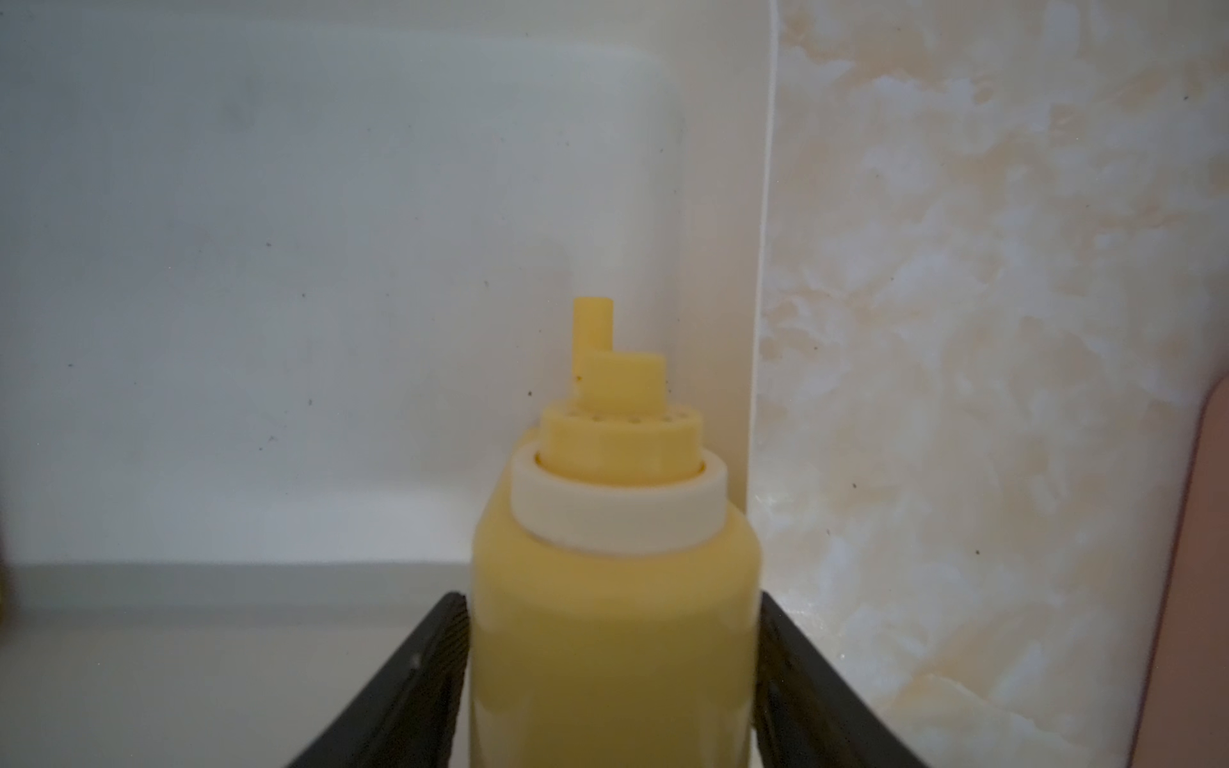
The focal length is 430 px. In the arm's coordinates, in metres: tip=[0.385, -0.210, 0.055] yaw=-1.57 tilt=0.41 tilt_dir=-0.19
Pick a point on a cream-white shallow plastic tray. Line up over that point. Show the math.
Cream-white shallow plastic tray: pixel (265, 266)
Going straight down, the gripper lands at: (599, 535)
Error right in the picture ≈ -0.094 m
Error up in the picture ≈ 0.078 m
Picture right, in the arm's axes = (cos(yaw), sin(yaw)) = (cos(-1.57), sin(-1.57)) = (0.001, -1.000)
Picture up, in the arm's axes = (-sin(yaw), cos(yaw)) = (1.000, 0.001)
Move = error right × picture right + error up × picture up = -0.094 × (0.001, -1.000) + 0.078 × (1.000, 0.001) = (0.078, 0.094) m
Goal = tip + move = (0.385, -0.210) + (0.078, 0.094) = (0.463, -0.116) m
Distance to move = √(0.078² + 0.094²) = 0.122 m
Lined up before the move (within 0.02 m)? 0.122 ≥ 0.02, so no
